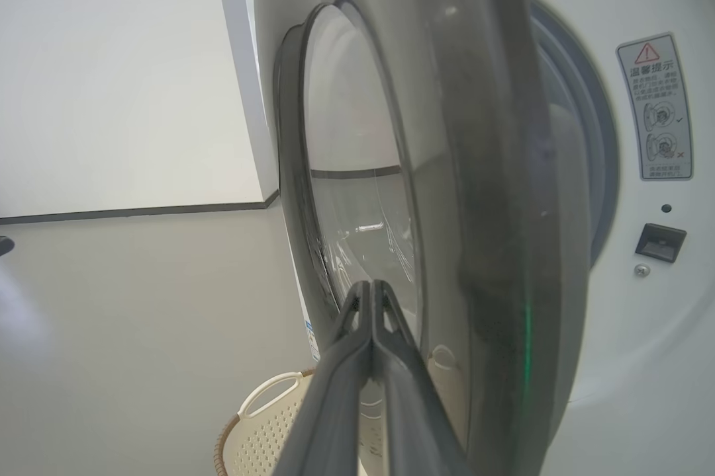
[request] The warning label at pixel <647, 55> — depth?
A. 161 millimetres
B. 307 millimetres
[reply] A
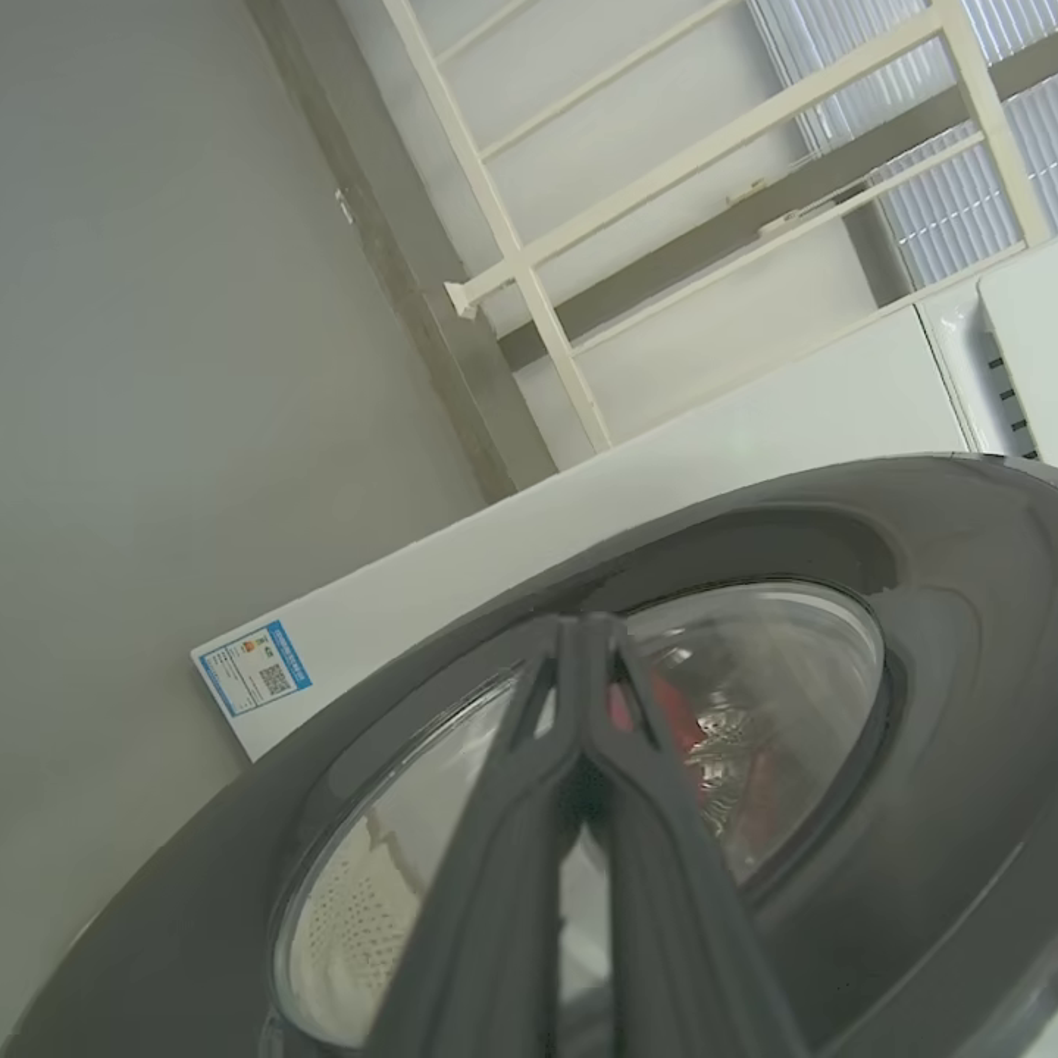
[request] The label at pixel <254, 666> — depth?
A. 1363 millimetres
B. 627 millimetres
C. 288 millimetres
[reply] B
